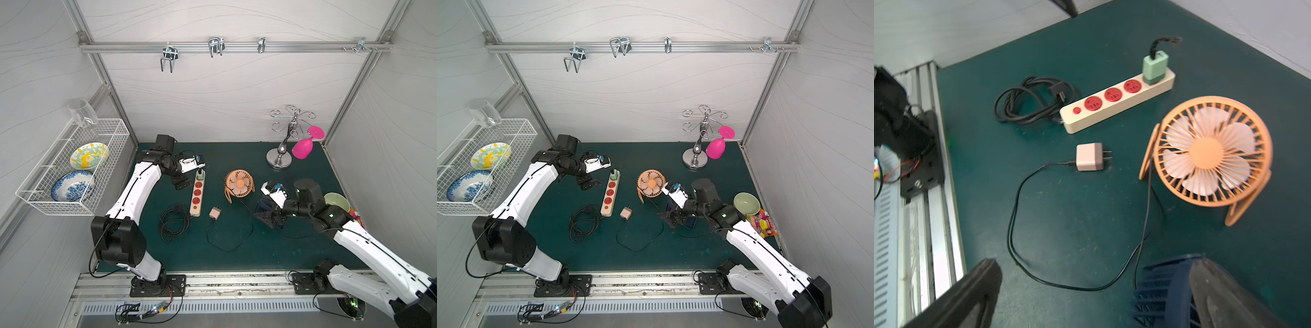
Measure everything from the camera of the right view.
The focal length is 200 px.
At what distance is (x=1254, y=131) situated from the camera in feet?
0.84

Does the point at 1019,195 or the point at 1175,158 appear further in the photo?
the point at 1019,195

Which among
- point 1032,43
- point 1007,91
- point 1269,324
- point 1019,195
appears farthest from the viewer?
point 1032,43

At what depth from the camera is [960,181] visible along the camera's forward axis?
0.37 meters

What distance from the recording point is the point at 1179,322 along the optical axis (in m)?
0.15

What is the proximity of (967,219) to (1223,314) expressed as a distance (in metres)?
0.36

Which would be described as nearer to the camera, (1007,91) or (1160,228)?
(1160,228)

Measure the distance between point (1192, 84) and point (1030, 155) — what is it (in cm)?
39.3

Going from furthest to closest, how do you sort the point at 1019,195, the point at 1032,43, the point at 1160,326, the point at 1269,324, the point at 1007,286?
the point at 1032,43 > the point at 1019,195 > the point at 1007,286 > the point at 1160,326 > the point at 1269,324

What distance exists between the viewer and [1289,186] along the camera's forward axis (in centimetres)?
32.8

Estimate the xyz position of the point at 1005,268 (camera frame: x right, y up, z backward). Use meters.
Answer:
(-0.126, -0.141, -0.295)

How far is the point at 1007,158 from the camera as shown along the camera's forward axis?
0.39 m

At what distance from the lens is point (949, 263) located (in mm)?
302

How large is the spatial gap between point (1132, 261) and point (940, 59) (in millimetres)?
729

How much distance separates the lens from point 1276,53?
0.47 meters

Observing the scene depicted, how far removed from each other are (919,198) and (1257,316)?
471 mm

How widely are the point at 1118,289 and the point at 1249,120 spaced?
0.28 meters

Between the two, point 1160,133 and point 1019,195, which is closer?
point 1160,133

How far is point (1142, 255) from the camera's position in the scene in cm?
29.3

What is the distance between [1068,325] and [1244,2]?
2.342ft

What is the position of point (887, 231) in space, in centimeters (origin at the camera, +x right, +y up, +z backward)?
(-34.3, -10.4, -33.6)

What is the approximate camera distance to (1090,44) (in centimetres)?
57.8

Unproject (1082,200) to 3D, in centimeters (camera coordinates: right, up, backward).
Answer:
(-1.7, -5.7, -33.8)
